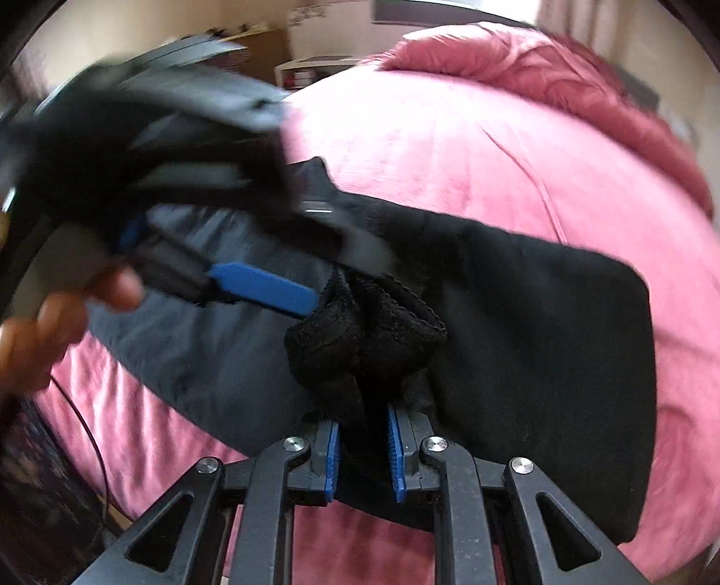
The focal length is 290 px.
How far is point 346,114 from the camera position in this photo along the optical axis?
477mm

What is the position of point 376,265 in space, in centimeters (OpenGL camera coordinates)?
(0.7, 1.1, -11.4)

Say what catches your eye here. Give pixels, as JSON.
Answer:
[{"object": "rumpled red duvet", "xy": [526, 64]}, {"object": "folded pants", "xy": [550, 338]}]

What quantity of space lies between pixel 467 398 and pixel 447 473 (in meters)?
0.099

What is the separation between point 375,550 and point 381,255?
0.176 metres

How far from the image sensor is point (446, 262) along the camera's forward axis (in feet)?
0.664

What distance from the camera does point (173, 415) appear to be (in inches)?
6.67

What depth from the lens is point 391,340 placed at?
101 millimetres

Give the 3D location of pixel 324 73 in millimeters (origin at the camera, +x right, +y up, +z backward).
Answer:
(-222, 1413, -1428)

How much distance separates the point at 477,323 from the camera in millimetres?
178

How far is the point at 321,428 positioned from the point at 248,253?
19.7 centimetres

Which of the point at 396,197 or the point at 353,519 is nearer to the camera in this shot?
the point at 353,519

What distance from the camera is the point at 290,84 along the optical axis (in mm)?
1434

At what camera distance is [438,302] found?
0.627 feet

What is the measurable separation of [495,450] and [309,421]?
11.0 centimetres

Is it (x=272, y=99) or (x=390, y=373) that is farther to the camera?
(x=390, y=373)

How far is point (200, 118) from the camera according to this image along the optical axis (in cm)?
6.2

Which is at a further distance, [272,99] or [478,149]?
[478,149]
